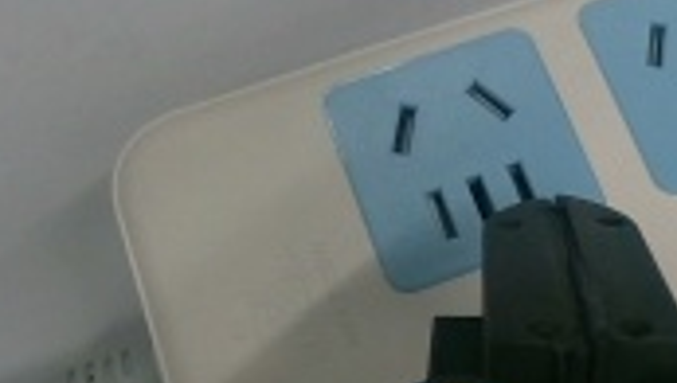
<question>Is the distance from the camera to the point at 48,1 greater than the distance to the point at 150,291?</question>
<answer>yes</answer>
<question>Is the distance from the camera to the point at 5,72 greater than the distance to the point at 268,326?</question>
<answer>yes</answer>
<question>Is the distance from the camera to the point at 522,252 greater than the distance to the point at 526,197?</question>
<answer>no</answer>
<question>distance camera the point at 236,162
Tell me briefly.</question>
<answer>It's about 12.9 centimeters away.</answer>
